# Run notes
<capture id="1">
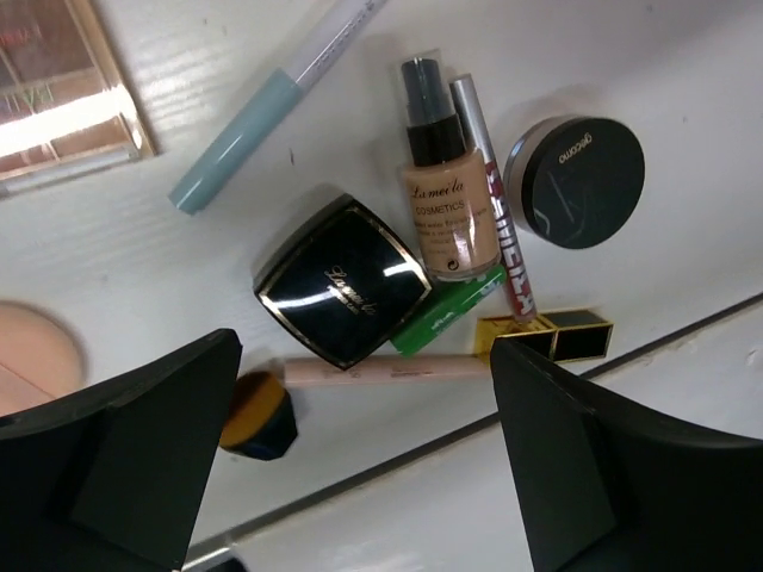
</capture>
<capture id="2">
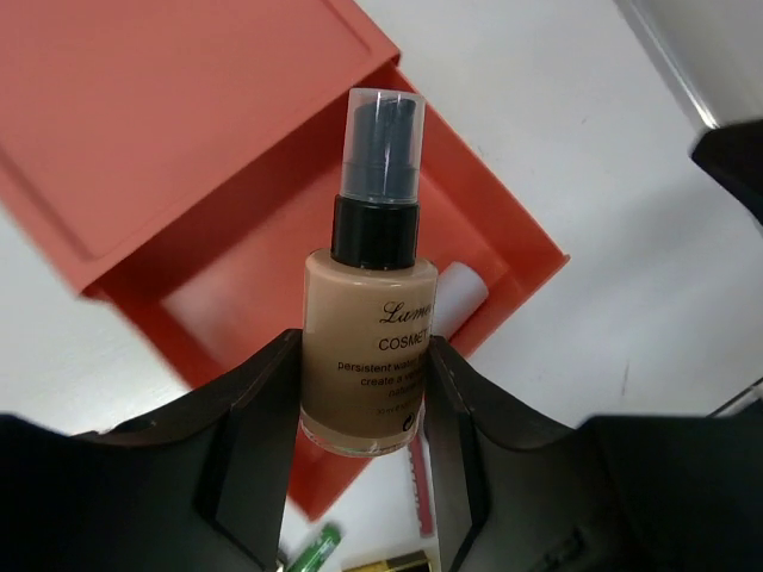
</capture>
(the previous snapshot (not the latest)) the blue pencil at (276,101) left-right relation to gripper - left
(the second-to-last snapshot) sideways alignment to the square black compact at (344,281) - left: 0.011 meters
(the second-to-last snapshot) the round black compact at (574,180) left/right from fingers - right: 0.094 meters
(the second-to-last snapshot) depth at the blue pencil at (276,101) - 0.184 meters
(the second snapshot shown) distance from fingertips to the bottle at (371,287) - 0.037 meters
